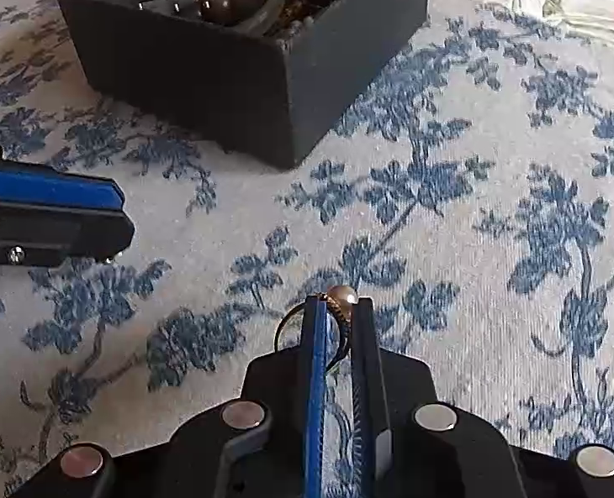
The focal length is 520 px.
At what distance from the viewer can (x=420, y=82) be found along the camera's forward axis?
0.733 ft

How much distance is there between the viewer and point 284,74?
15.5cm

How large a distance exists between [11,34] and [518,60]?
1.036 ft

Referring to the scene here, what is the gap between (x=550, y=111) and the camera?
20.7cm

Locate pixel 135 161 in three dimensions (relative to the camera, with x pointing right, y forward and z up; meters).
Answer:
(-0.071, 0.204, 0.035)

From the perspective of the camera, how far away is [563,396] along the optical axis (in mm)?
136

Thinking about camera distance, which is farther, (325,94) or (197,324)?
(325,94)

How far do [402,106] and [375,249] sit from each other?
0.251 ft

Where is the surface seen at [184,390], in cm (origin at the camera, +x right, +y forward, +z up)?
(-3.6, 14.7, -4.2)

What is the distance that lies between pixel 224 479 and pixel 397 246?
0.115 m

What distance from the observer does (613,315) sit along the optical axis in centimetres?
14.9

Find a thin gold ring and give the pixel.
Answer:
(333, 322)

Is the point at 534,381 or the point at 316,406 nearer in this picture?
the point at 316,406

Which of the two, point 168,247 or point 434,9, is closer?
point 168,247

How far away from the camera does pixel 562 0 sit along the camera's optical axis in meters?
0.831

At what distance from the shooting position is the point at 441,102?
0.704 feet

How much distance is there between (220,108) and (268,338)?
3.44 inches

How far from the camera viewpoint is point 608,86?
217mm
